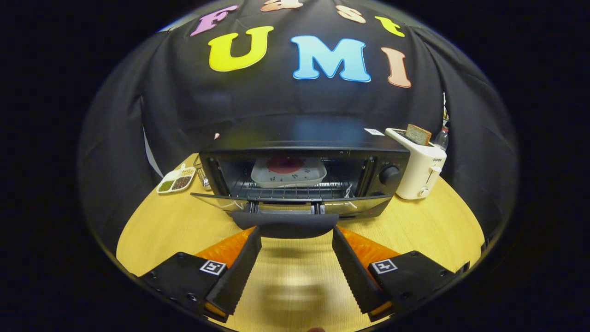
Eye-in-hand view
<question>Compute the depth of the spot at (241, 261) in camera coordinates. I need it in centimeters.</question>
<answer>approximately 8 centimeters</answer>
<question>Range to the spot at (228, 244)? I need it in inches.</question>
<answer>approximately 4 inches</answer>
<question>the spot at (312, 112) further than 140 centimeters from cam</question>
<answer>no</answer>
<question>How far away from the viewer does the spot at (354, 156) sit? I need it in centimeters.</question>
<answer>approximately 17 centimeters</answer>
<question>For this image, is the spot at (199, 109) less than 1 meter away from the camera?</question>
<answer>yes</answer>
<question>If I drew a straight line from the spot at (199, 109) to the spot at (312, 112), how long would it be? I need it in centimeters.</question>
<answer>approximately 56 centimeters</answer>
